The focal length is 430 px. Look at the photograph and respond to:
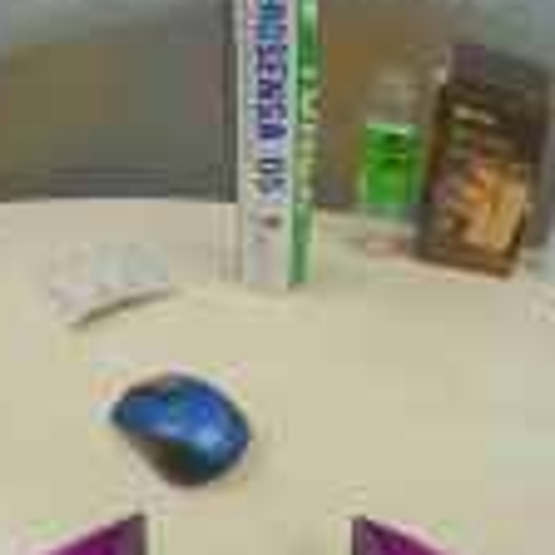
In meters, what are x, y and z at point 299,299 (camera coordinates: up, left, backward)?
(-0.020, -0.021, -0.398)

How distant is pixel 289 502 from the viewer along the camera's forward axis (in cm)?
21.8

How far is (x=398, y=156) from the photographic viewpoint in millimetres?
419

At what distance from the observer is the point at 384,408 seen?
0.928 ft

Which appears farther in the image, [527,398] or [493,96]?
[493,96]

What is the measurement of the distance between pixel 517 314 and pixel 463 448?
0.206 meters

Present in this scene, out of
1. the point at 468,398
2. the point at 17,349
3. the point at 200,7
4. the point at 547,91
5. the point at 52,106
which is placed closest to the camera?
the point at 468,398

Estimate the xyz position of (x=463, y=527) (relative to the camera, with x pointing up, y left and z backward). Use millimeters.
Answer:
(-137, -111, -201)

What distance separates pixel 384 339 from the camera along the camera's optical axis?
1.150 feet

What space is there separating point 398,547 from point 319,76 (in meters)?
0.613

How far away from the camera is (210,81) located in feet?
2.054

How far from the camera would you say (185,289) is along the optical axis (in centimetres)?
40.7

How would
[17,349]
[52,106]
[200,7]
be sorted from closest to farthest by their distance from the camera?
1. [17,349]
2. [200,7]
3. [52,106]

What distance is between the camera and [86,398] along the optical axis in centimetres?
28.0

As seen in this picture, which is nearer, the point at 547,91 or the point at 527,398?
the point at 527,398

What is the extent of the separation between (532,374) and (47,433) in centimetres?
38.4

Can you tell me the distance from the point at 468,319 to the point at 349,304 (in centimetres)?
11.7

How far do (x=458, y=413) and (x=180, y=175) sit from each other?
1.927 ft

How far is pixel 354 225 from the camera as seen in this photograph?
0.480m

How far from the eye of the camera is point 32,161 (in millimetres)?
741

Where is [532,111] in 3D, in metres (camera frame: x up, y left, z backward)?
(0.183, -0.259, -0.361)

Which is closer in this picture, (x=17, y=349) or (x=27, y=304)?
(x=17, y=349)

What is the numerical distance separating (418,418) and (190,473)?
158 millimetres
